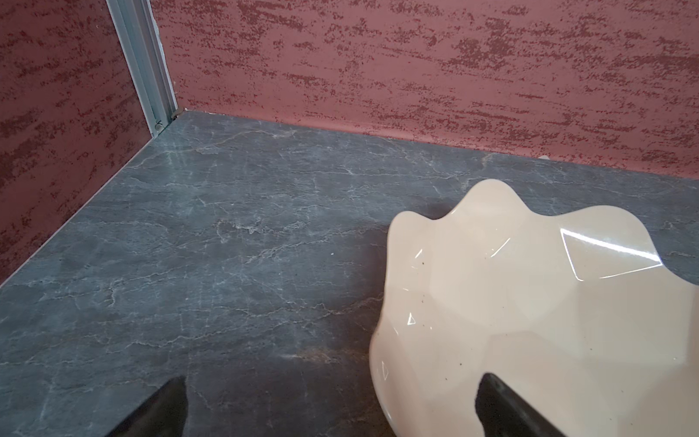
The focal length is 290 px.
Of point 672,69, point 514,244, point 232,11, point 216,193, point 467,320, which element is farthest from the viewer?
point 672,69

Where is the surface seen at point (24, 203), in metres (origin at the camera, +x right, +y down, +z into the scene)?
(-0.308, -0.013, 0.257)

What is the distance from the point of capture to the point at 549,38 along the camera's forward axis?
36.6cm

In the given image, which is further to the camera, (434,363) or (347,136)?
(347,136)

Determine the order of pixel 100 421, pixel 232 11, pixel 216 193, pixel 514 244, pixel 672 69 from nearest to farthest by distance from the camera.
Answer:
pixel 100 421
pixel 514 244
pixel 216 193
pixel 232 11
pixel 672 69

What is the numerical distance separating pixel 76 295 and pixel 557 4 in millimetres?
528

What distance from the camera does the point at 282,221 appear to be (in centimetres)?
27.8

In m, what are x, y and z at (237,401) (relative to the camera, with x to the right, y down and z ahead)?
(-0.067, 0.102, 0.168)

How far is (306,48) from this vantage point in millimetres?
382

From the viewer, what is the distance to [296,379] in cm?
18.1

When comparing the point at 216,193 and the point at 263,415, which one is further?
the point at 216,193

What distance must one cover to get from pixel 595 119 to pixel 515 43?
0.164 meters

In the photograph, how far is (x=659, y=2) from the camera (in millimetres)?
341

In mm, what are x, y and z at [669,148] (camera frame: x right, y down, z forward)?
(455, -92, 449)

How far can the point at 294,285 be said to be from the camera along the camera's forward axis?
23.0 centimetres

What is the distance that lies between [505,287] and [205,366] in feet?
0.748

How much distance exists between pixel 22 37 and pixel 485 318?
1.477 ft

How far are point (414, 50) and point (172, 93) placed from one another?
1.134ft

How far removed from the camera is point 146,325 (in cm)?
19.1

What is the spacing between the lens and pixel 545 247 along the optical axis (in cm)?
24.8

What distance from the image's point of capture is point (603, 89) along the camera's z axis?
40.1 centimetres

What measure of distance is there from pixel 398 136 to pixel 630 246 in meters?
0.284
